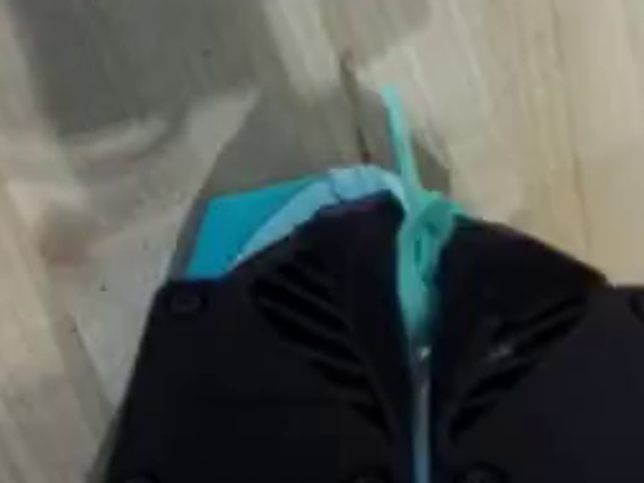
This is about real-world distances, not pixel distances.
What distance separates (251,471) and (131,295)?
0.135 m

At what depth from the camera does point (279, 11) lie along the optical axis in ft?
0.803

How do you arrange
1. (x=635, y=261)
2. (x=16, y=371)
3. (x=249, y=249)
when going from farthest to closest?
1. (x=635, y=261)
2. (x=16, y=371)
3. (x=249, y=249)

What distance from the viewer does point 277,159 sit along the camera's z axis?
26.1 centimetres

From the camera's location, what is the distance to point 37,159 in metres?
0.242

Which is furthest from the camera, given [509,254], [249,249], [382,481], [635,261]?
[635,261]

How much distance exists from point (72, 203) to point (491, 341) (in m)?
0.131

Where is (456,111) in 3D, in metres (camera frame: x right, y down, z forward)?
(0.039, -0.038, 0.271)

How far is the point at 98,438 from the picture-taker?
0.906 feet

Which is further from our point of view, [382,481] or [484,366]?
[484,366]

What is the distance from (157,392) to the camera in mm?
150

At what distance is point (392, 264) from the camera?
0.178 metres

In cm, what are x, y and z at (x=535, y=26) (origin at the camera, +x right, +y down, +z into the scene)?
(6.3, -6.3, 26.8)

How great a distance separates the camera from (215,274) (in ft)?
0.816

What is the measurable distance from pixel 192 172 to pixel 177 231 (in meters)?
0.017

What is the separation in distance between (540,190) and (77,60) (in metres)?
0.143

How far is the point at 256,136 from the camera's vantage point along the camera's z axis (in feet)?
0.841

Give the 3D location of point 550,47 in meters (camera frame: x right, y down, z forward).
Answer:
(0.068, -0.058, 0.272)

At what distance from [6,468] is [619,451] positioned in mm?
191

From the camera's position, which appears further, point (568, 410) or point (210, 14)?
point (210, 14)

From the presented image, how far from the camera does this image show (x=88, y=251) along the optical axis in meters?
0.255

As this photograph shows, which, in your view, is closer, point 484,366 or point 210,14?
point 484,366
